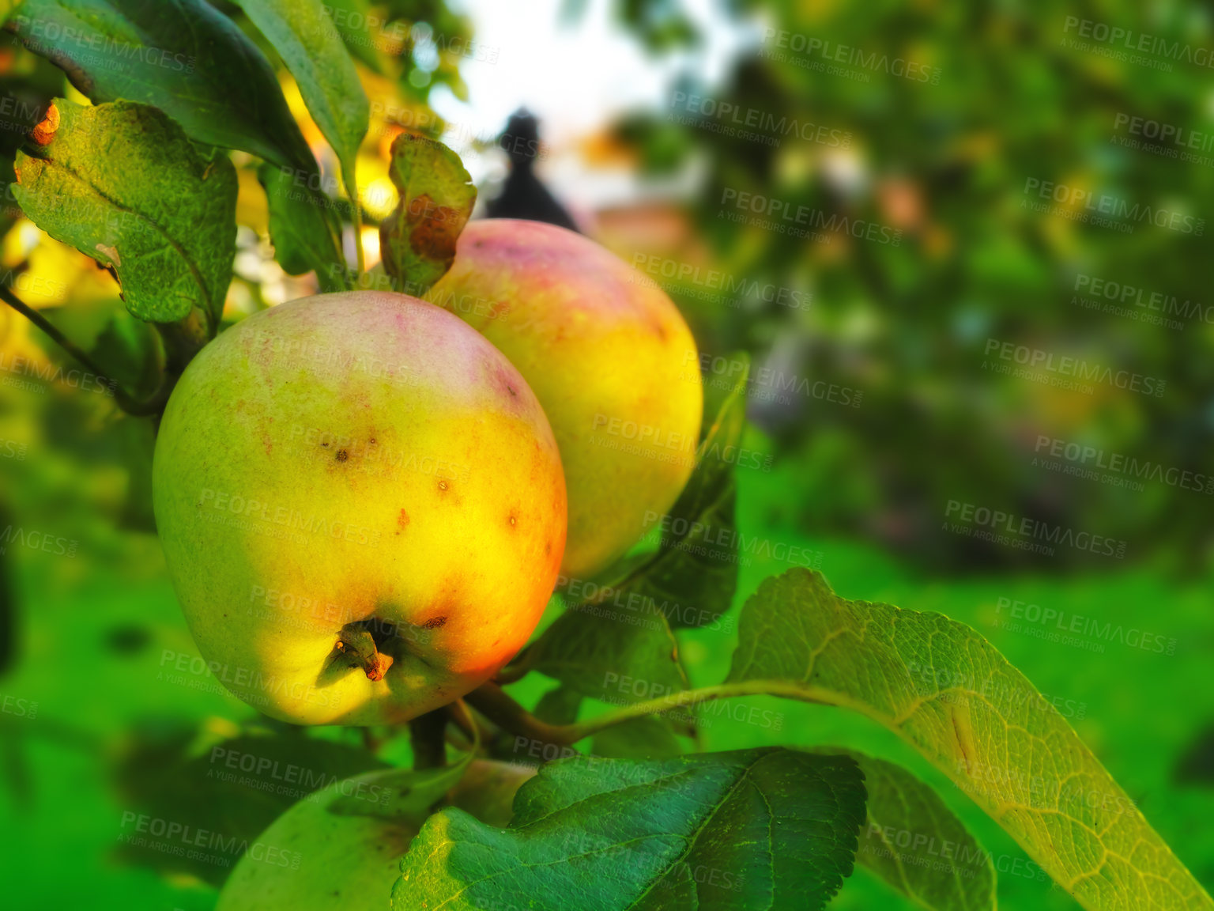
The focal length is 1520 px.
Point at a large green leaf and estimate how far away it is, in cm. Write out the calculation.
Position in the image: (136, 202)
Endpoints: (45, 121), (226, 290)
Size in pixels = √((226 - 45)² + (290 - 121)²) = 248 px
Actual size ≈ 4.3 cm
Distance from the camera = focal length × actual size / size in pixels = 1520 × 4.3 / 248 = 26.4 cm
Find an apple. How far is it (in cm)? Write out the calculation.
Position in the image: (357, 509)
Endpoints: (325, 296), (386, 723)
Size in pixels = √((386 - 325)² + (723 - 296)²) = 431 px
Actual size ≈ 7.1 cm
Distance from the camera = focal length × actual size / size in pixels = 1520 × 7.1 / 431 = 25.0 cm
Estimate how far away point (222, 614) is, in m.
0.248
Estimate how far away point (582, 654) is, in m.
0.313
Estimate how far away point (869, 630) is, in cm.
26.0
